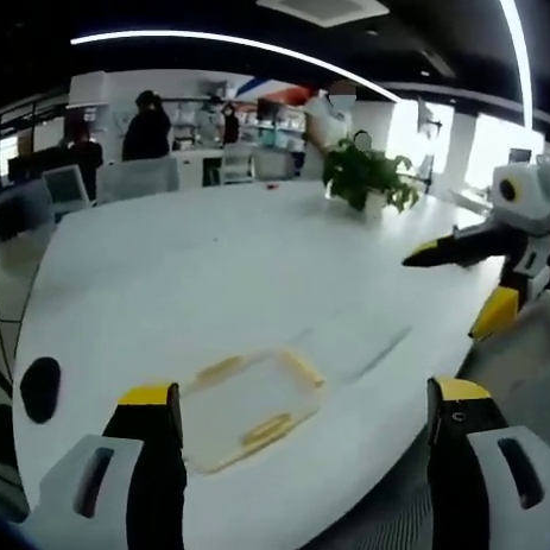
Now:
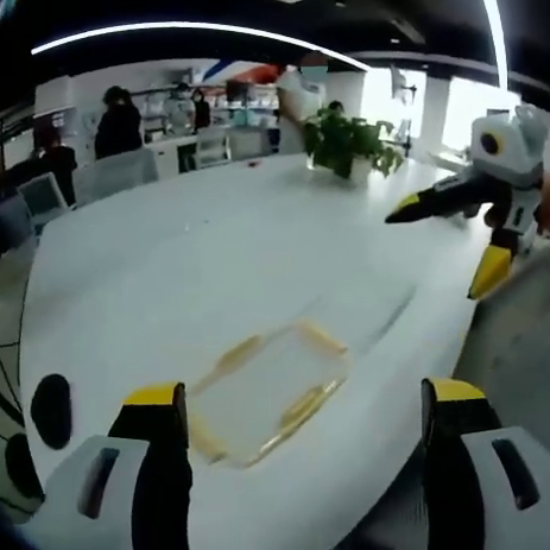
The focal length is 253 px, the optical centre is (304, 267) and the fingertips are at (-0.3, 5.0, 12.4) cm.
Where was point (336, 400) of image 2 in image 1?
[305, 428]
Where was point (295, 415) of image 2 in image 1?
[257, 436]
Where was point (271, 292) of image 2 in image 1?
[263, 317]
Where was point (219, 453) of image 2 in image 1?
[185, 456]
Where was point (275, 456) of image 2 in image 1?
[235, 469]
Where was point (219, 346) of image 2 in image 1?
[205, 359]
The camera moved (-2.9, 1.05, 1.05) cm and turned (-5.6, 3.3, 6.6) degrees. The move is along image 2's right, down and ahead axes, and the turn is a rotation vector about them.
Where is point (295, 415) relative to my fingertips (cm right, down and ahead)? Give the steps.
Match in image 1: (257, 436)
Lens distortion: too large to triangulate
Depth by eye ≈ 21.7 cm
Right of the camera ≈ -0.9 cm
Down from the camera ≈ 14.5 cm
Offset = (right, down, depth) − fingertips = (-0.9, 14.5, 21.7) − (-0.3, 5.0, 12.4) = (-0.6, 9.5, 9.3) cm
Between the fingers? no
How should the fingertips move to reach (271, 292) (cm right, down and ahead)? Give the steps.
Match in image 1: (263, 317)
Lens distortion: small
With the camera's turn undone = (263, 317) rotated by (5.6, -3.3, -6.6) degrees = (253, 297)
Disparity in x = 253 − 271 = -18 px
Pixels from centre = 253 − 304 = -51 px
Depth = (focal length × move right − pixels from centre × move ahead) / disparity = (253 × (-2.9) − (-51) × 1.05) / (-18) = (-733.7 − (-53.55)) / (-18) = -680.15 / (-18) = 37.8 cm
Right of the camera ≈ -5.0 cm
Down from the camera ≈ 3.9 cm
Offset = (right, down, depth) − fingertips = (-5.0, 3.9, 37.8) − (-0.3, 5.0, 12.4) = (-4.7, -1.1, 25.4) cm
Between the fingers? no
